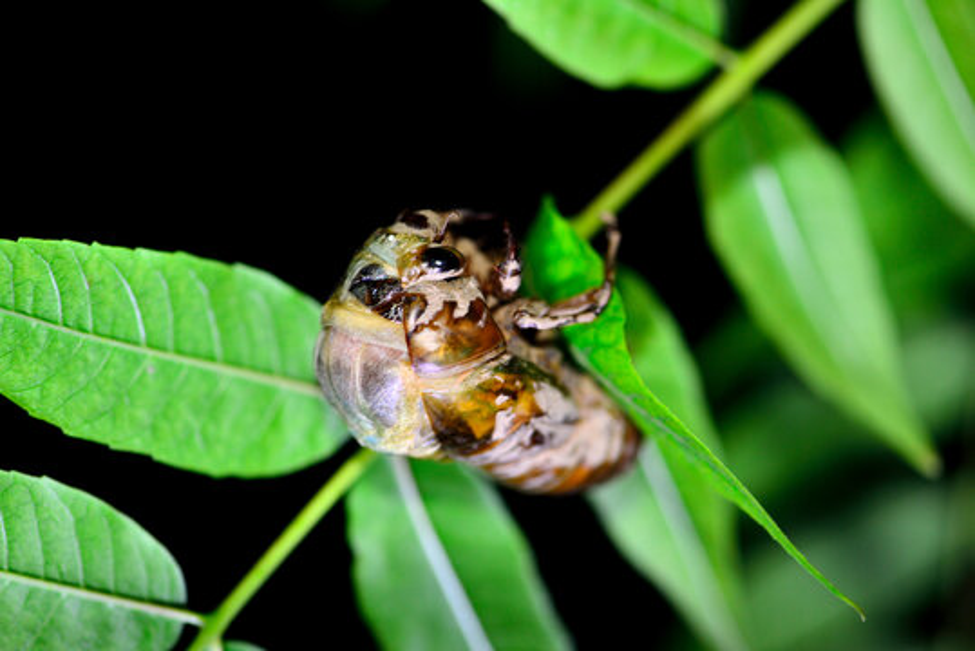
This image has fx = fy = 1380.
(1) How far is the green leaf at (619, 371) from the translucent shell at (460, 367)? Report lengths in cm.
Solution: 1.7
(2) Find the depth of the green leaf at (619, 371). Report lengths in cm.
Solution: 9.9
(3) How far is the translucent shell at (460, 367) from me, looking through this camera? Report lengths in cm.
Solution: 11.2
